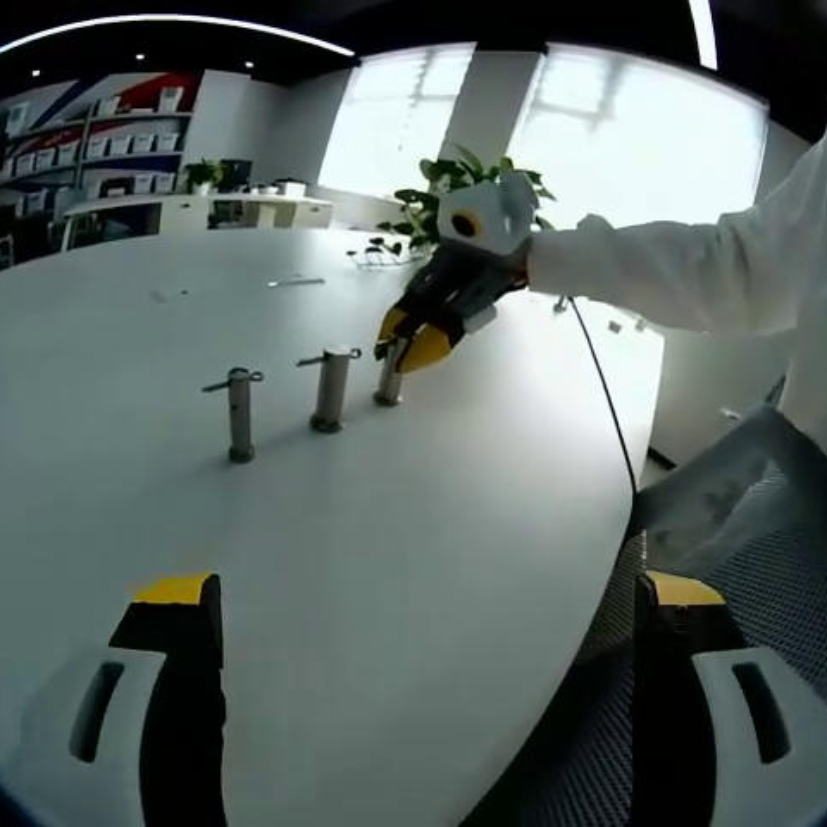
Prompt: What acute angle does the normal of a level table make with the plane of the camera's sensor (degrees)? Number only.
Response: 32

